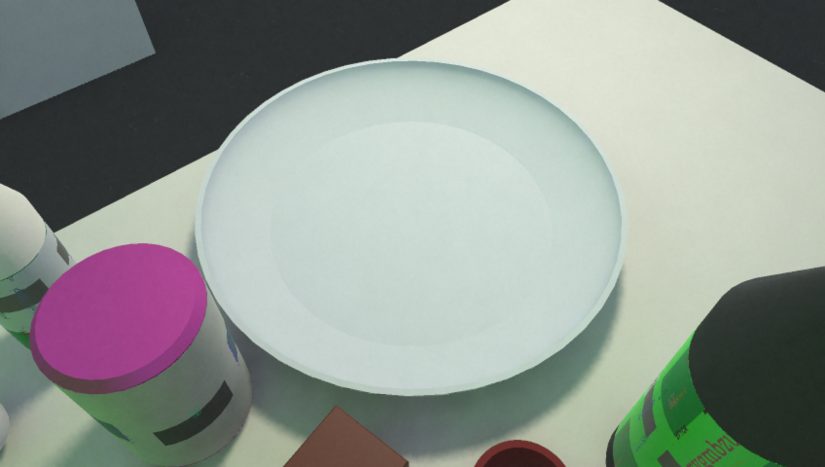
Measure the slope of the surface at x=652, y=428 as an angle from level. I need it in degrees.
90
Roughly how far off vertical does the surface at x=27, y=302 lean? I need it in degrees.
0
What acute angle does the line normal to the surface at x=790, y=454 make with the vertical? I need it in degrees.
90
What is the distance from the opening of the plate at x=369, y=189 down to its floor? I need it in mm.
29
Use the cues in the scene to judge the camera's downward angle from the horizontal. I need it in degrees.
53
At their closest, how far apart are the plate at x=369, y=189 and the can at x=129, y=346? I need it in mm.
6
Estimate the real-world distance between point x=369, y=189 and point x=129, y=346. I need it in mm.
222
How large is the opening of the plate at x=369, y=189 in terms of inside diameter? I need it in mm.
271
